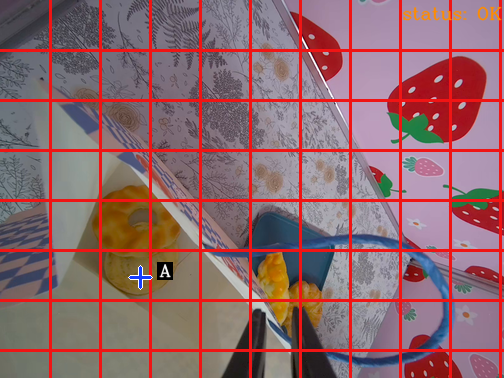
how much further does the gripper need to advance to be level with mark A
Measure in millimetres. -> 144 mm
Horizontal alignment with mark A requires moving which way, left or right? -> Left
